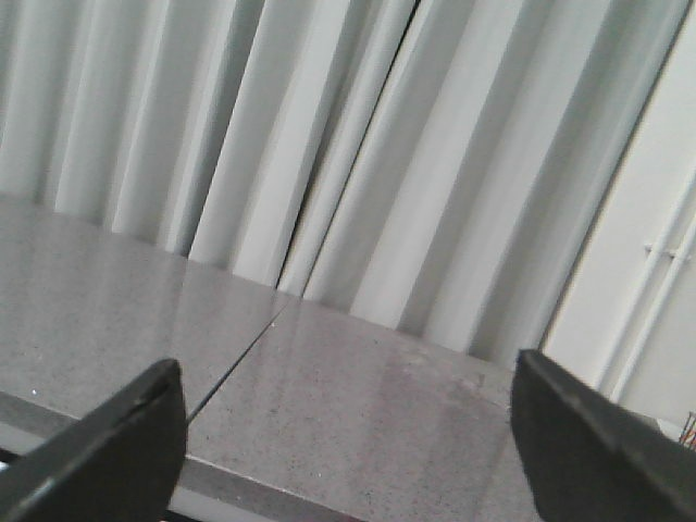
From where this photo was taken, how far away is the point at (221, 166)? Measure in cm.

Roughly 117.2 centimeters

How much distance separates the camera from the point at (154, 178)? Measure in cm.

Roughly 123.3 centimeters

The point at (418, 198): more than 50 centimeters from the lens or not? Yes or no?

Yes

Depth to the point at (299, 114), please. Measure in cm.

Roughly 113.0 centimeters

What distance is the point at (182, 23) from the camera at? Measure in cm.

Roughly 115.0 centimeters

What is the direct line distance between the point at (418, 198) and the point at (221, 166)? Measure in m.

Roughly 0.435 meters

